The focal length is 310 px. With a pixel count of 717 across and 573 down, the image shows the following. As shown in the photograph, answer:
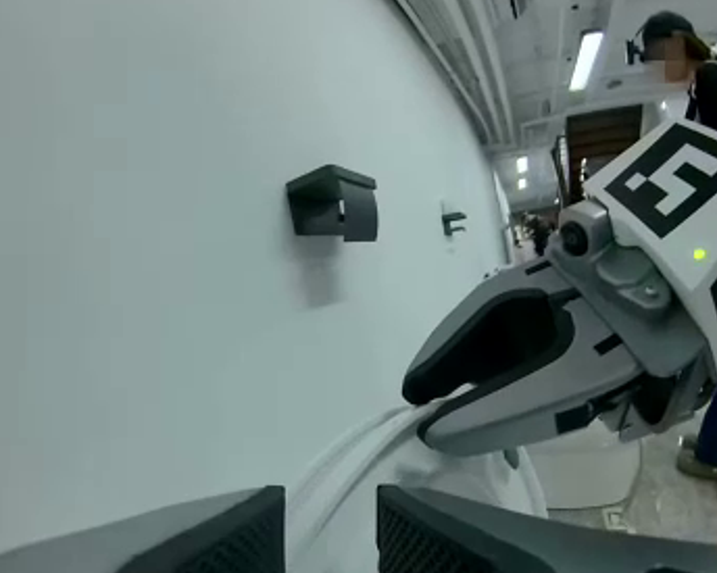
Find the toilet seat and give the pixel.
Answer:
[349,471]

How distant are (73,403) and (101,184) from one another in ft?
0.816

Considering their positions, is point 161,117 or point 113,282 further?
point 161,117

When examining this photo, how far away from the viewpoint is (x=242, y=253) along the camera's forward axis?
468 mm

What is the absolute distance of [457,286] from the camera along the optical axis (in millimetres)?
1647

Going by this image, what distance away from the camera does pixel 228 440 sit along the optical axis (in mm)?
379

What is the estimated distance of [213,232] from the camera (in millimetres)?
426

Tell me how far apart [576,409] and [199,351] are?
399 millimetres

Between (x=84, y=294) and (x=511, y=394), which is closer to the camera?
(x=511, y=394)

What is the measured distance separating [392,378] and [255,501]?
80.4 cm

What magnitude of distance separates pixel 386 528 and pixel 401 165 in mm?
1217

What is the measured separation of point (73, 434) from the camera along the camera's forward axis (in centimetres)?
22.0

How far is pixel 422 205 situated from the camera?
1301 millimetres

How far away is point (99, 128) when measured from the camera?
296mm

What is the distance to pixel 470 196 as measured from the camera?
2402 millimetres

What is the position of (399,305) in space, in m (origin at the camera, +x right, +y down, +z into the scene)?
(0.123, 0.055, 0.947)

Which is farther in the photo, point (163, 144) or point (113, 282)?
point (163, 144)

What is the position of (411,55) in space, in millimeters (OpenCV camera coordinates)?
(341, -1415, 1741)
